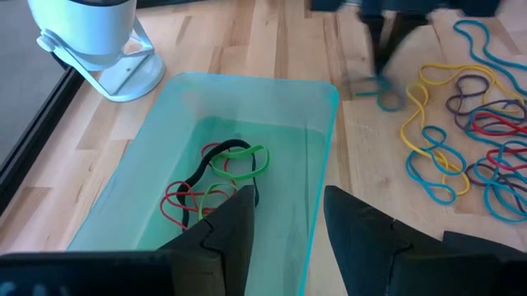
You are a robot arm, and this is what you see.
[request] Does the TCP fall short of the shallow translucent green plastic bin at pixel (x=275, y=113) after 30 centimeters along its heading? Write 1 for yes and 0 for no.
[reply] 0
